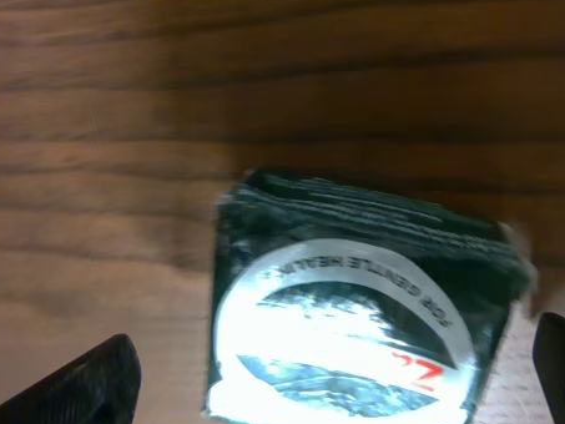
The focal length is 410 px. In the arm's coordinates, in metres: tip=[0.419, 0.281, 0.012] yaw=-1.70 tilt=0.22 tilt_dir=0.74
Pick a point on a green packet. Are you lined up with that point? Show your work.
Green packet: pixel (371, 283)
Where the gripper would land: (323, 362)
Gap right in the image ~ 0.010 m
Gap up in the image ~ 0.022 m
Image right, in the arm's axes = (cos(yaw), sin(yaw)) = (cos(-1.70), sin(-1.70)) = (-0.129, -0.992)
Image up, in the arm's axes = (-sin(yaw), cos(yaw)) = (0.992, -0.129)
Move = gap right * image right + gap up * image up = 0.010 * (-0.129, -0.992) + 0.022 * (0.992, -0.129) = (0.021, -0.013) m
Goal = tip + move = (0.419, 0.281) + (0.021, -0.013) = (0.440, 0.268) m
Length of the move = sqrt(0.021**2 + (-0.013)**2) = 0.025 m
Lined up (within 0.02 m)? 0.025 >= 0.02, so no
